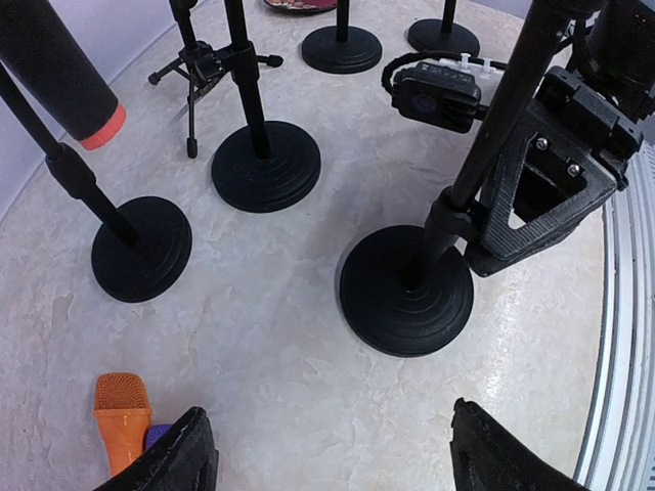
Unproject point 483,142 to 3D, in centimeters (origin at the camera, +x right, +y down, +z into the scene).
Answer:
(5.8, -3.9, 12.4)

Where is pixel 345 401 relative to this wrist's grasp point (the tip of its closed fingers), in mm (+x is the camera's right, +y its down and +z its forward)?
(12, 69, 168)

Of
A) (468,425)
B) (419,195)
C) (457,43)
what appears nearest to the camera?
(468,425)

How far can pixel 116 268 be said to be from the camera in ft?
0.976

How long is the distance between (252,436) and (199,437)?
193 mm

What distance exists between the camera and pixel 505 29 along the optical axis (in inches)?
20.21

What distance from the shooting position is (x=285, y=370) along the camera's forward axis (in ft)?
0.898

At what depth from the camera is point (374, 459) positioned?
0.241 m

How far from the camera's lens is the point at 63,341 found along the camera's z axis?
0.280 m

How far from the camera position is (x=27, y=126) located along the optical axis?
0.157 metres

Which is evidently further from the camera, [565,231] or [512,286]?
[512,286]

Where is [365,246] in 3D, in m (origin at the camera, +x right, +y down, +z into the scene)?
(0.032, 0.000, 0.310)

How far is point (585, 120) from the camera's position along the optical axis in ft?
0.468

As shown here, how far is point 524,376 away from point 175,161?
1.348 ft

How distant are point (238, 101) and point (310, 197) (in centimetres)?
17.6

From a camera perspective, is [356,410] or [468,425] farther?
[356,410]

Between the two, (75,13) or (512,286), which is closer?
(512,286)

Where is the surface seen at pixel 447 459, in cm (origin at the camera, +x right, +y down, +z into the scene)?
(9.3, 16.6, 23.8)

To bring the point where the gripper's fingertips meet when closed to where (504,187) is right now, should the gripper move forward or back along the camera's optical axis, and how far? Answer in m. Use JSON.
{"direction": "forward", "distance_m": 0.050}

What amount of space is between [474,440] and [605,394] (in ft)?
0.971

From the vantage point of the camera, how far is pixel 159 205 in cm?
32.9

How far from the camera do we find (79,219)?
1.120ft

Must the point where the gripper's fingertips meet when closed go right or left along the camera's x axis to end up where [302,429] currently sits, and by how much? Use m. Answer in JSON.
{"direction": "left", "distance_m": 0.021}

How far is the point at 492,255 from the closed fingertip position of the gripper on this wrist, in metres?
0.100

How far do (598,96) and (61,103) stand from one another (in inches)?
10.73

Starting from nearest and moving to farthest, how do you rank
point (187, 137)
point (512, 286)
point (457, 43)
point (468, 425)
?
point (468, 425)
point (512, 286)
point (187, 137)
point (457, 43)

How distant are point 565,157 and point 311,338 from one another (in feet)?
0.733
